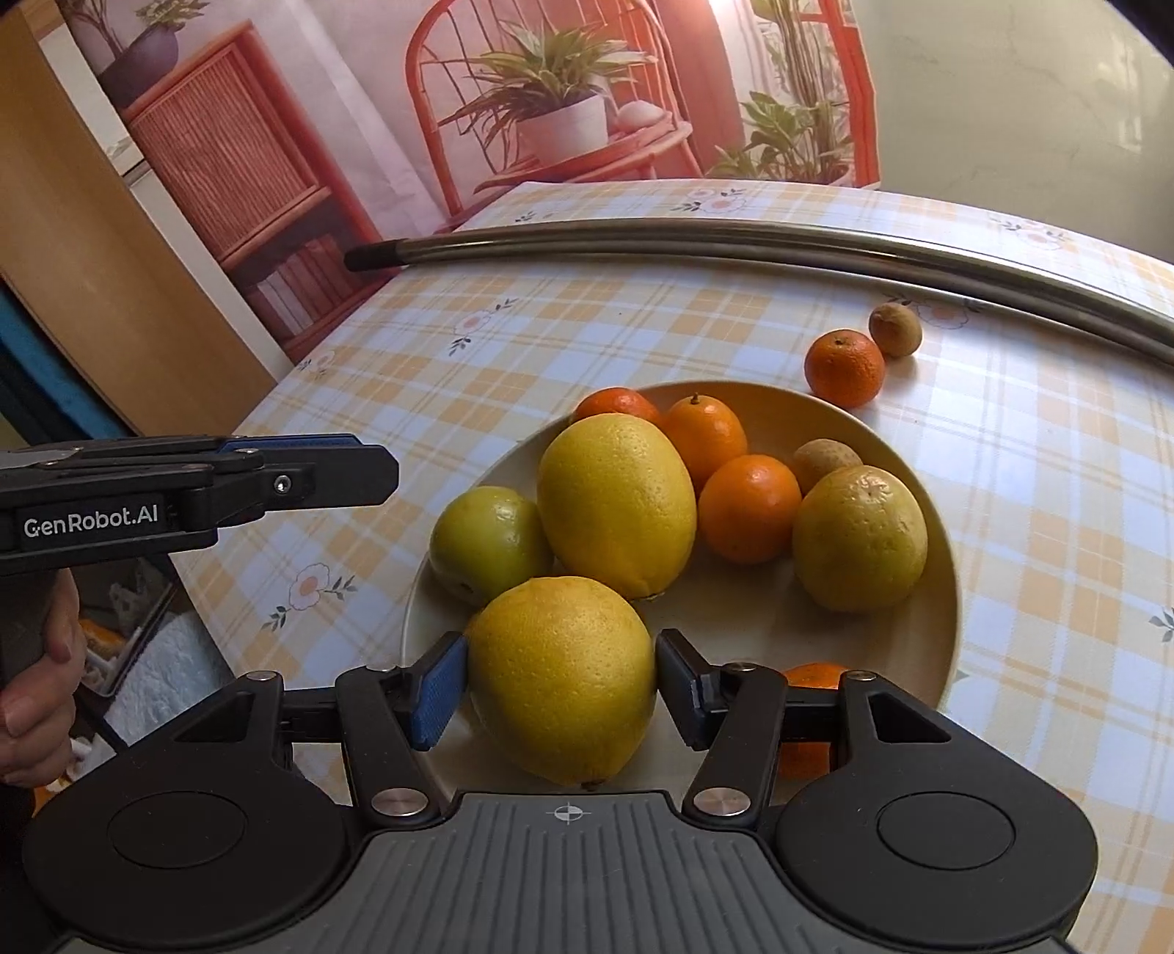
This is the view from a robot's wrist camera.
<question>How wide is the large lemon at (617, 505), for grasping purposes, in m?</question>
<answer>0.051 meters</answer>
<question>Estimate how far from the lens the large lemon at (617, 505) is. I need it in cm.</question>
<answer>16.9 centimeters</answer>
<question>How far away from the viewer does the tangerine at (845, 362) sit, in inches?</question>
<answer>8.1 inches</answer>
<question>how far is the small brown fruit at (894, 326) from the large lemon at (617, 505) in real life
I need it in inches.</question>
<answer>6.8 inches</answer>
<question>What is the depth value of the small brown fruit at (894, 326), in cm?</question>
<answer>21.6 centimeters</answer>
